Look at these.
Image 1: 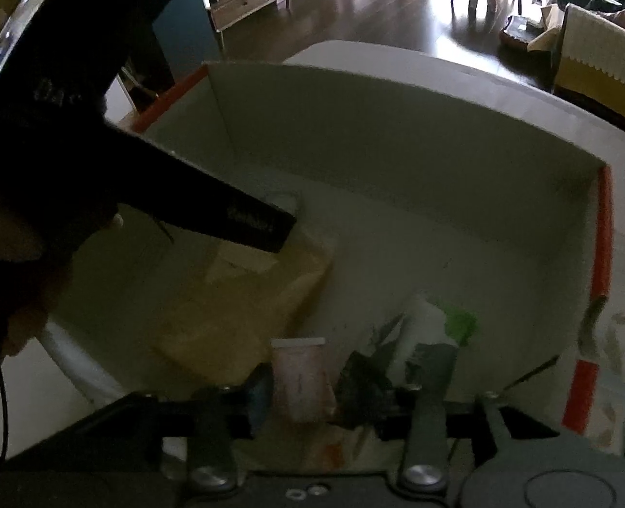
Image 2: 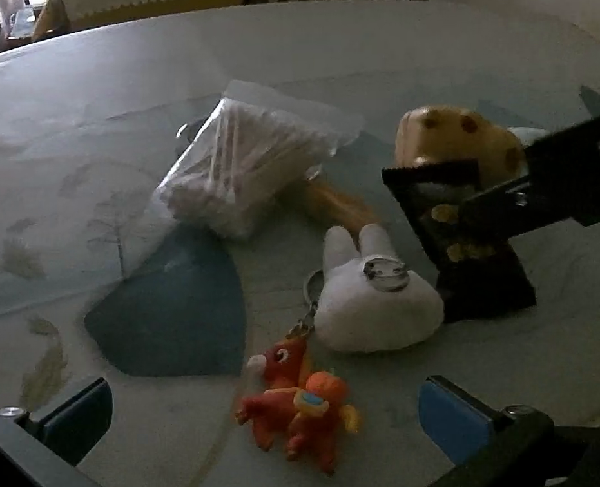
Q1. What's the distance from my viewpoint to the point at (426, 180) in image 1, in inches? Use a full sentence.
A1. The distance from the camera to the point at (426, 180) in image 1 is 9.4 in.

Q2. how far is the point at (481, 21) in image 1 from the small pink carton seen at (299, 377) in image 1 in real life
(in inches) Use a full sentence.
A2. The distance of the small pink carton seen at (299, 377) in image 1 from the point at (481, 21) in image 1 is about 119.2 in.

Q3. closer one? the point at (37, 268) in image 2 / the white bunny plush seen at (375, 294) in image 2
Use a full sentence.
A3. Comparing how far the point at (37, 268) in image 2 and the white bunny plush seen at (375, 294) in image 2 are from the camera, the nearer is the white bunny plush seen at (375, 294) in image 2.

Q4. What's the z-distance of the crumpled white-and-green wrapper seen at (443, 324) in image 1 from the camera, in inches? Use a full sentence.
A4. The crumpled white-and-green wrapper seen at (443, 324) in image 1 sits 6.2 in from the camera.

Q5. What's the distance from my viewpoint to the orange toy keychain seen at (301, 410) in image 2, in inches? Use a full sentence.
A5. From where the picture was taken, the orange toy keychain seen at (301, 410) in image 2 is about 6.3 in away.

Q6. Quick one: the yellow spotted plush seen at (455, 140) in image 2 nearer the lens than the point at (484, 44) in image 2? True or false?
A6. True.

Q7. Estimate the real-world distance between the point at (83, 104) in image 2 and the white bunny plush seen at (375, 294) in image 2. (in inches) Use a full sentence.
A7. The real-world distance between the point at (83, 104) in image 2 and the white bunny plush seen at (375, 294) in image 2 is approximately 10.2 in.

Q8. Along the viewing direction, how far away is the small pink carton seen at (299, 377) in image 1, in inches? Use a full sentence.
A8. Along the camera's viewing axis, the small pink carton seen at (299, 377) in image 1 is 7.1 in out.

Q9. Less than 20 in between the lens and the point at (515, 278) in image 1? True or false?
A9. True.

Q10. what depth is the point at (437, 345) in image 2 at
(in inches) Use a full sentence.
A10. The distance between the lens and the point at (437, 345) in image 2 is 7.8 in.

